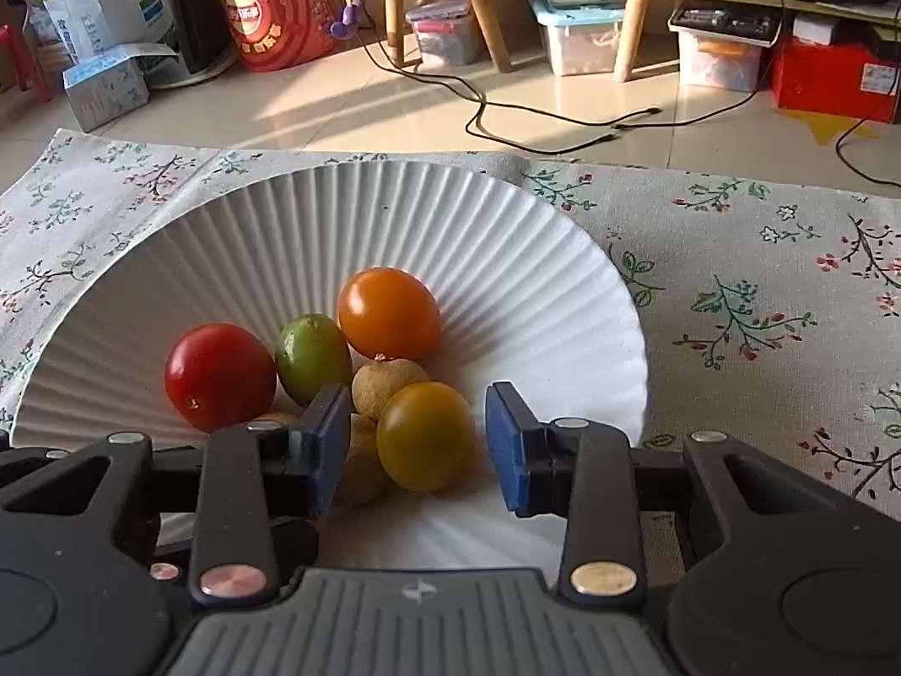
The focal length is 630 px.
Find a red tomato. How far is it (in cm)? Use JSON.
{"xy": [220, 376], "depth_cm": 18.6}
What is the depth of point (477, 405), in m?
0.190
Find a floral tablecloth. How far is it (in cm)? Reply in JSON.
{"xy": [844, 320], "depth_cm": 19.5}
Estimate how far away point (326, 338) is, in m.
0.204
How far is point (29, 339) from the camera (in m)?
0.271
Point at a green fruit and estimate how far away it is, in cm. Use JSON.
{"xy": [313, 358], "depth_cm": 19.9}
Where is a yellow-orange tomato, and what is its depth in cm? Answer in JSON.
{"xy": [427, 435], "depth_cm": 16.1}
